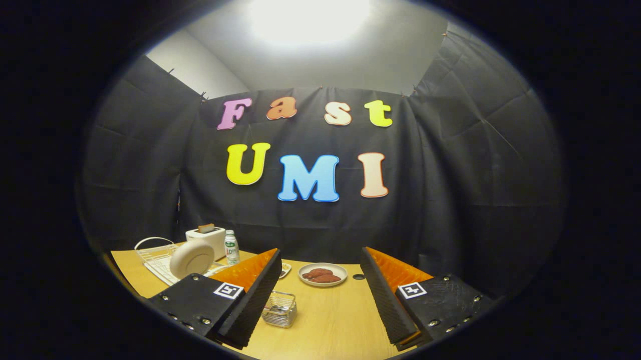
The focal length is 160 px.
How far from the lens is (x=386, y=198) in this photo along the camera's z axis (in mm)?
856

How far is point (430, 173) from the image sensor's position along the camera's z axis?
780mm

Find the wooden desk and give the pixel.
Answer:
(330, 320)

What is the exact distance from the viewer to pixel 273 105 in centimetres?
105.2

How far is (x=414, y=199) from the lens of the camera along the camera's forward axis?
822 millimetres

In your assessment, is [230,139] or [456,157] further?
[230,139]

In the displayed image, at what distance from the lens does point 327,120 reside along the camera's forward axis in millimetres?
989

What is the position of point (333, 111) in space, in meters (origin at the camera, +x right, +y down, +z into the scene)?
(0.059, -0.583, 1.002)

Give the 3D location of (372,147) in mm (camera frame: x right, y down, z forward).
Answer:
(288, -269, 927)

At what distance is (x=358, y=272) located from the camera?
0.596 meters

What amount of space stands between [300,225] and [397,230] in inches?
21.30

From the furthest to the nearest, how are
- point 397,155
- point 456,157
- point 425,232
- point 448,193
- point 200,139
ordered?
1. point 200,139
2. point 397,155
3. point 425,232
4. point 448,193
5. point 456,157

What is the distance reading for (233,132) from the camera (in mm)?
1029

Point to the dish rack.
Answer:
(155,257)

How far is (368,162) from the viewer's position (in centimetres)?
90.8

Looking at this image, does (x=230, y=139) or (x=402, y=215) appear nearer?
(x=402, y=215)

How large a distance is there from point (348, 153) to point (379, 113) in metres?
0.427

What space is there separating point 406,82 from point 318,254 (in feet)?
9.153

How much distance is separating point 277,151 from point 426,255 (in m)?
1.120
